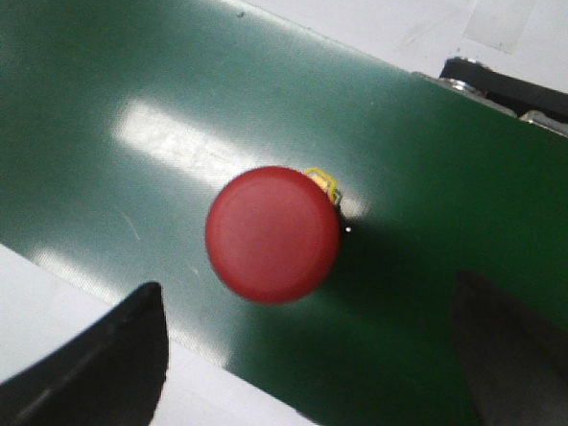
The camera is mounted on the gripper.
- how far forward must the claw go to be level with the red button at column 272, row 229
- Approximately 1.0 centimetres.
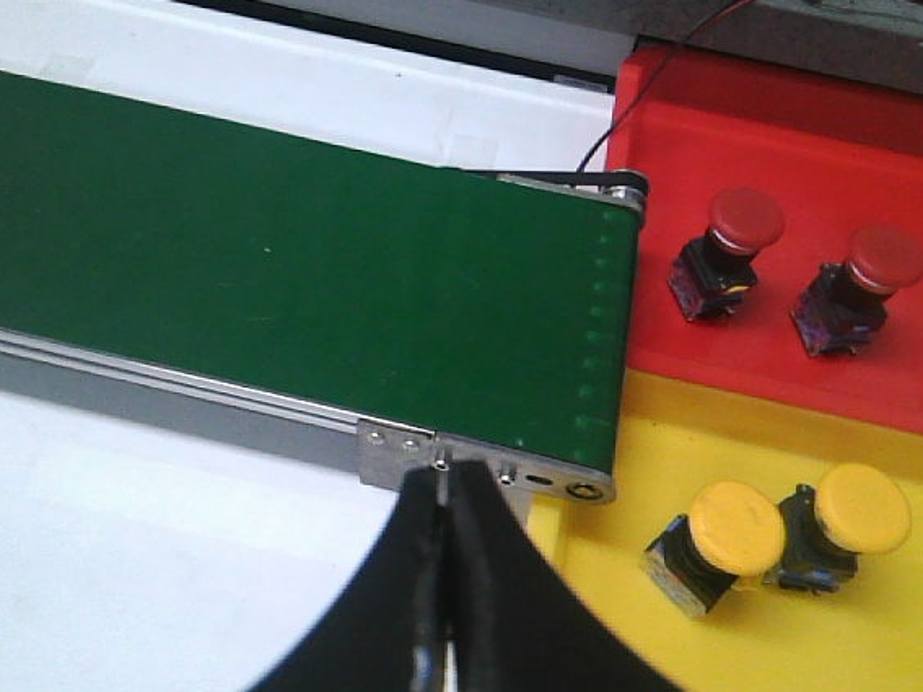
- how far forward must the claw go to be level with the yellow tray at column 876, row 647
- Approximately 19.7 centimetres.
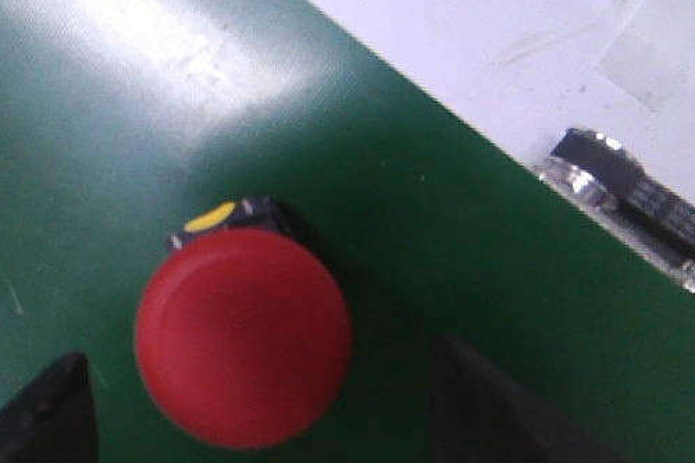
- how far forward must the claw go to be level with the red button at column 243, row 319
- Approximately 2.2 centimetres.
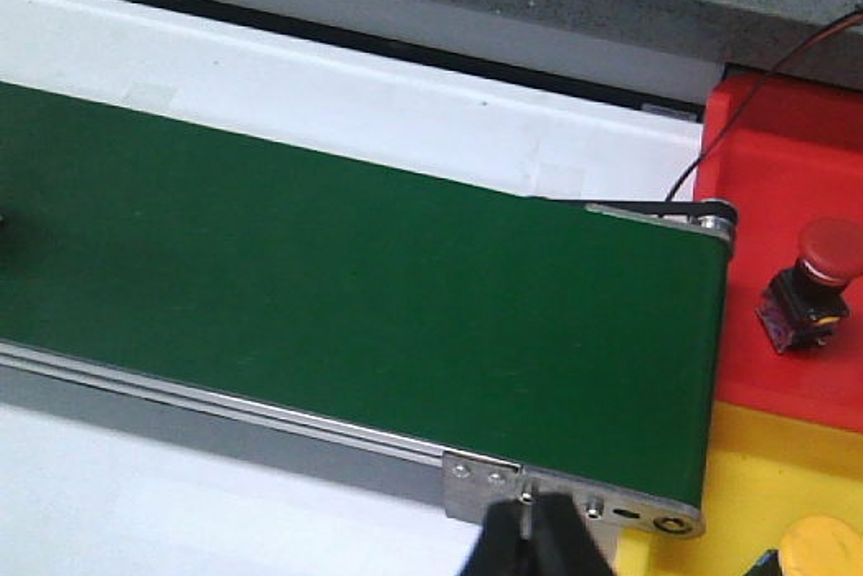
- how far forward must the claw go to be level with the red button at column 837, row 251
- Approximately 30.0 centimetres.
